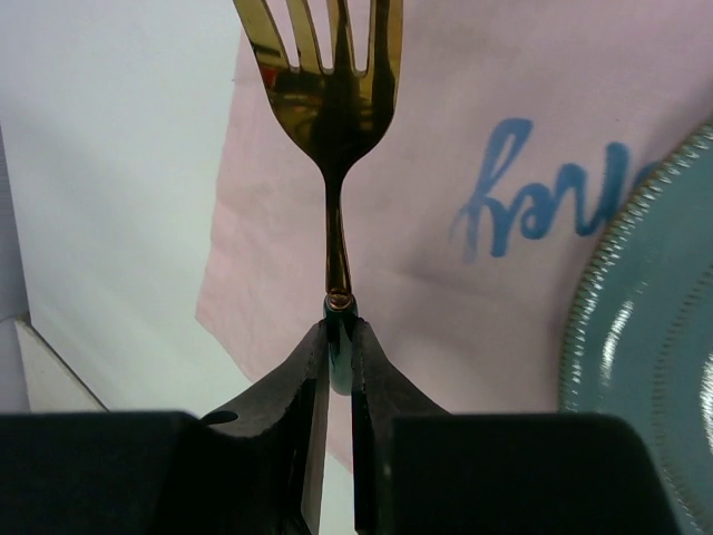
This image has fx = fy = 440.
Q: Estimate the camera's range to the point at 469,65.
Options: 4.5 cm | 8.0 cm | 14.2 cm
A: 14.2 cm
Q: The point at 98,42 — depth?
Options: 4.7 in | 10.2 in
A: 10.2 in
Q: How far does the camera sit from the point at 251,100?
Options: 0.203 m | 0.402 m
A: 0.203 m
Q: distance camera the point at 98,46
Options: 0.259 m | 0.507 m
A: 0.259 m
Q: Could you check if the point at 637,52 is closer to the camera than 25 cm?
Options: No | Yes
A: Yes
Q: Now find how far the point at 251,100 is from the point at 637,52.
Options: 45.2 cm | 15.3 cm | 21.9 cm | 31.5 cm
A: 15.3 cm
